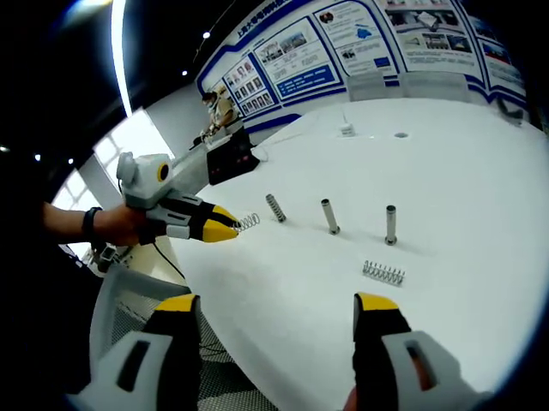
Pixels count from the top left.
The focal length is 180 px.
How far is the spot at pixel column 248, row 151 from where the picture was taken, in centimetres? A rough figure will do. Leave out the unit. 62
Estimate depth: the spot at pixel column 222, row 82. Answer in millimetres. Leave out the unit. 2989
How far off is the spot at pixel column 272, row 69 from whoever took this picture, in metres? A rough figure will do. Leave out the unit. 2.15
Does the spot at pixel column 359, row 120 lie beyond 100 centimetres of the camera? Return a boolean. false
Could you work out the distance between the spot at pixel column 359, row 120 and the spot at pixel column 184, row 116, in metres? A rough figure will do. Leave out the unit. 4.61
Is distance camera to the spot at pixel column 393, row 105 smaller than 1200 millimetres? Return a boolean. true
